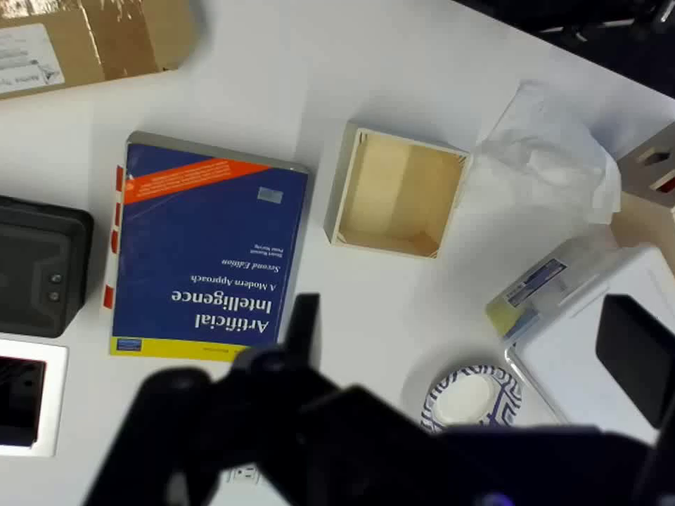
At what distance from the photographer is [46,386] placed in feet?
2.123

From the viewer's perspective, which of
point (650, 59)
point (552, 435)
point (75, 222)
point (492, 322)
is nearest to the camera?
point (552, 435)

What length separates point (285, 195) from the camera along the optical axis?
0.581 metres

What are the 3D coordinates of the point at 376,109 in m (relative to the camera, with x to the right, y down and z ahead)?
(0.045, -0.166, 0.596)

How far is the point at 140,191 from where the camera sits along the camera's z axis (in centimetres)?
54.7

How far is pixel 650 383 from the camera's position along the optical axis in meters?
0.129

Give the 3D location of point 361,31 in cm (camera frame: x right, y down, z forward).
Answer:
(2.7, -24.2, 56.4)

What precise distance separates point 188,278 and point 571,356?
45.4 cm

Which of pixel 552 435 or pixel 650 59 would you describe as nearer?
pixel 552 435

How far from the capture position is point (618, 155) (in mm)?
672

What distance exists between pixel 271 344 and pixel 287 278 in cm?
9.0

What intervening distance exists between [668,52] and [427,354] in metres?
1.325

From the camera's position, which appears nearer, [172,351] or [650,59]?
[172,351]

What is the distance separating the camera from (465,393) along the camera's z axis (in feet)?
2.494

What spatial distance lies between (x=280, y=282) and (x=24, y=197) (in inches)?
11.23

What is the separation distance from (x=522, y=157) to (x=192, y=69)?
395 mm

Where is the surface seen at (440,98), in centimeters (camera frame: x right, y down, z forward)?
(12.2, -18.2, 60.4)

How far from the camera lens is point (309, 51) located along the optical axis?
0.562 m

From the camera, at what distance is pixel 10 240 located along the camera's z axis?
50.8 cm

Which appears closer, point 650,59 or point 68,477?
point 68,477

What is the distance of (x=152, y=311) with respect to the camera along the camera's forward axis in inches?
23.33

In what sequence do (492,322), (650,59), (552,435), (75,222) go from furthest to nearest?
1. (650,59)
2. (492,322)
3. (75,222)
4. (552,435)

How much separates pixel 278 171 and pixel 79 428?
423mm
